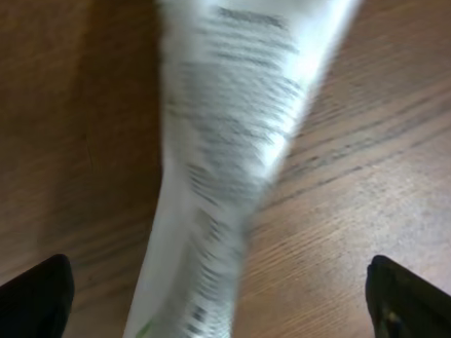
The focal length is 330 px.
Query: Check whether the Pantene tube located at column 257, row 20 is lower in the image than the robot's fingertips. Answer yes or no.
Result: no
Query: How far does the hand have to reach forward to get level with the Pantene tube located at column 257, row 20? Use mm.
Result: 69
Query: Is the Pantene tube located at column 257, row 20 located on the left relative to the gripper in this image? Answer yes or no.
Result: no
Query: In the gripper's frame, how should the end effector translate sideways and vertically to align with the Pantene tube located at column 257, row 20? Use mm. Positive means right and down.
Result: [16, -64]
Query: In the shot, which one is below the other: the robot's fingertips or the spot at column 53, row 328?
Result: the spot at column 53, row 328
